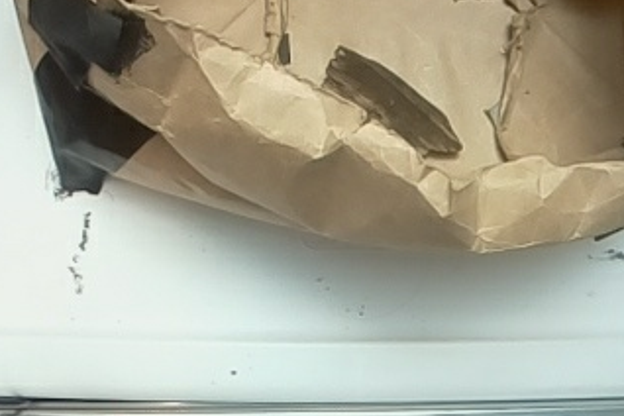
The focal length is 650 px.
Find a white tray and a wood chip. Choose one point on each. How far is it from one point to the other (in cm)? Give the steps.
White tray: pixel (344, 301), depth ≈ 28.6 cm
Wood chip: pixel (391, 97), depth ≈ 27.7 cm
Gap across the image ≈ 9.0 cm
Depth gap = 28.6 - 27.7 = 0.9 cm
Total distance = sqrt(gap across the image^2 + depth gap^2) = sqrt(9.0^2 + 0.9^2) = 9.0 cm
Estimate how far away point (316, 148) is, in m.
0.186
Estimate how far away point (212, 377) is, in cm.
28.4
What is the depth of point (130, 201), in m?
0.290
